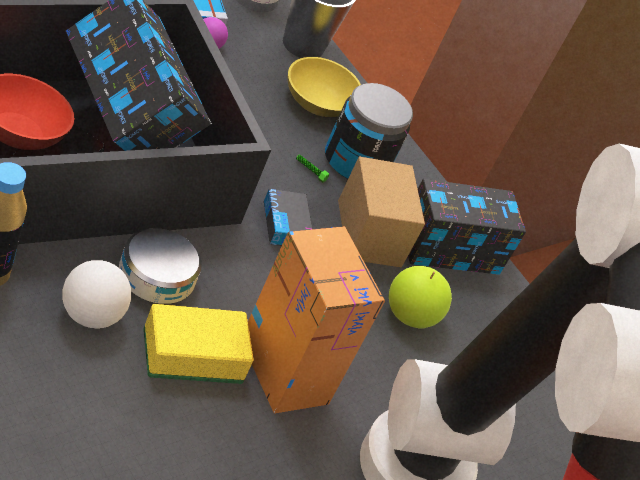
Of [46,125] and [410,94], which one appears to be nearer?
[46,125]

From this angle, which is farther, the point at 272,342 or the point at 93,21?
the point at 93,21

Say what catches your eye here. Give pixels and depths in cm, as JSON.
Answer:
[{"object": "sponge", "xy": [197, 344], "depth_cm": 141.0}]

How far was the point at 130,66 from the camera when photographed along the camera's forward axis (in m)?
1.516

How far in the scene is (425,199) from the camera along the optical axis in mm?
1630

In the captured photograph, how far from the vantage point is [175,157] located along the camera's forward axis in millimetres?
1472

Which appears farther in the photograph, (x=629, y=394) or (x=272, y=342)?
(x=272, y=342)

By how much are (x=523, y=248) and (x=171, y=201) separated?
5.657 feet

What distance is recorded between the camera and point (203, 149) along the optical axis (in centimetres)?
149.2

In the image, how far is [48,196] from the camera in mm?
1439

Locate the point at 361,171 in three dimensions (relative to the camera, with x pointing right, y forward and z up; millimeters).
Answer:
(48, 1621, 80)

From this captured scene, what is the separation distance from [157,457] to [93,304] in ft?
0.544

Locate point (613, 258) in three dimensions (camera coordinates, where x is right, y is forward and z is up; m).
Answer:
(0.212, 1.005, -0.013)

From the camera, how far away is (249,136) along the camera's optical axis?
154.3 cm

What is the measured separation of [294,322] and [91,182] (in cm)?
26.6

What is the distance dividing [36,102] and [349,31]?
2012 millimetres

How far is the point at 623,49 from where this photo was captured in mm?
2679

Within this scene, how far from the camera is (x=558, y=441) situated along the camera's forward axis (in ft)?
5.038
